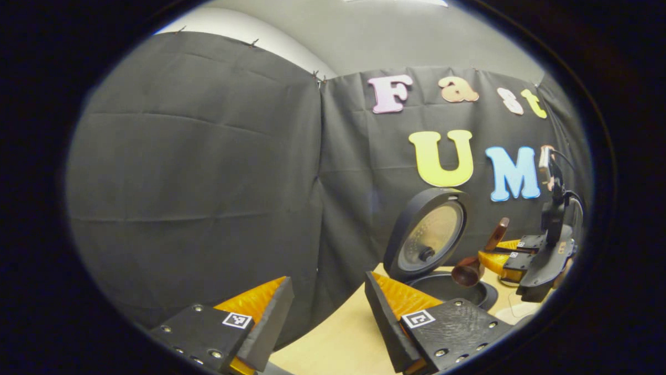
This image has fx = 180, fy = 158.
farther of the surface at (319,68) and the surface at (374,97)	the surface at (319,68)
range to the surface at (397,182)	913 mm
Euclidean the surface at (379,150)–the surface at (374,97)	449 mm
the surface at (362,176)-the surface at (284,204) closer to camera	the surface at (284,204)
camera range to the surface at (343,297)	1004 mm
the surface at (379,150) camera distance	979 mm
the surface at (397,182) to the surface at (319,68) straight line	2797 mm
